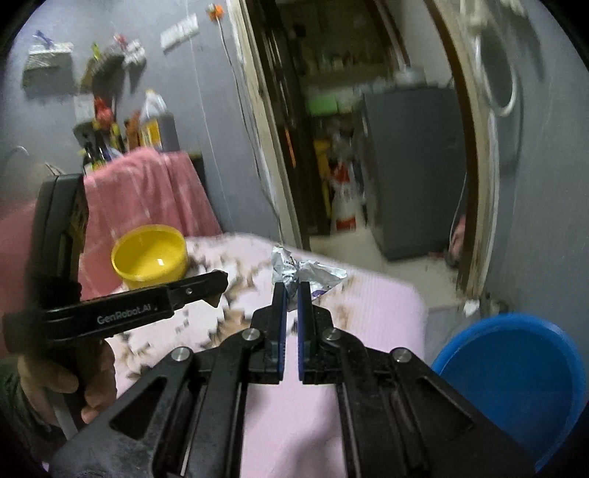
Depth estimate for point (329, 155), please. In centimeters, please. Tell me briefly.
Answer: The depth is 149.4 cm.
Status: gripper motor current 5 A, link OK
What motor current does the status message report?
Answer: 5 A
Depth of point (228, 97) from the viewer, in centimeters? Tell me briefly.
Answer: About 59.2 cm from the camera.
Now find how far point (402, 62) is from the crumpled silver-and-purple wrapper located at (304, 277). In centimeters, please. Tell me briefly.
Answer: I'd say 191.4 cm.
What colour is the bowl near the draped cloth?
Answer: The bowl is yellow.
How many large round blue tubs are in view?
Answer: Just one.
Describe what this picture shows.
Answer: A black gripper is held over a pink patterned surface with a crumpled foil wrapper at its fingertips, with a bowl, a large round tub and an open doorway around it.
